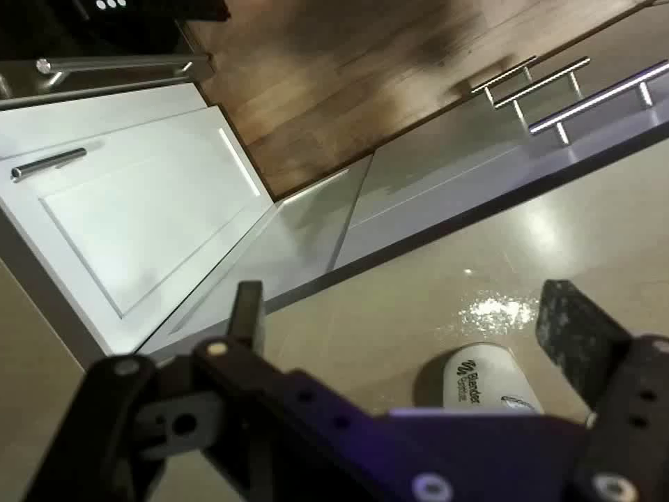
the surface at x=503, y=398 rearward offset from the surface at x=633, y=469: 31.0cm.
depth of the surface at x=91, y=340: 58.7cm.
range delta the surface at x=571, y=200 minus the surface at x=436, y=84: -88.9cm.
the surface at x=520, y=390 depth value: 40.7cm.
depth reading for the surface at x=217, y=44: 133.8cm.
